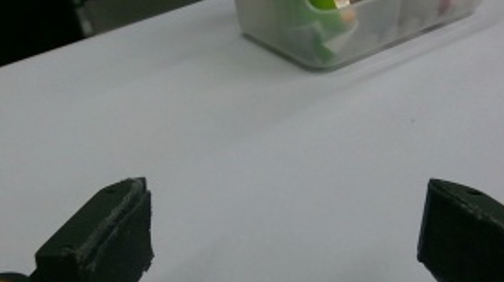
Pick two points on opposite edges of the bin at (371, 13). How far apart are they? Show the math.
Actual size ≈ 21.0 cm
Edge pixels: (238, 17), (460, 17)
Size in the image = 460 - 238 = 222 px
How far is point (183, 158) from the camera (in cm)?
24.5
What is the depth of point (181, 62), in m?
0.346
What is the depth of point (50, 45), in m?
1.293
